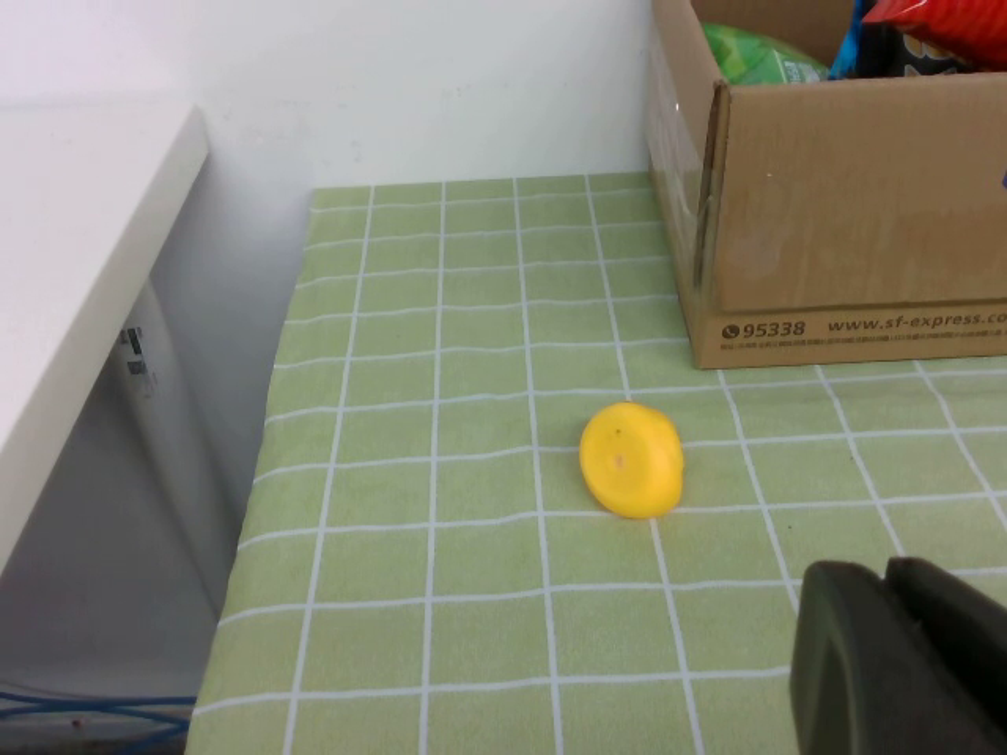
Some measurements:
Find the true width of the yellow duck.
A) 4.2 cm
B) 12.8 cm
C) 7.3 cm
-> A) 4.2 cm
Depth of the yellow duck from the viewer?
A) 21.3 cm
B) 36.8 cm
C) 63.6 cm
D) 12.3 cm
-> B) 36.8 cm
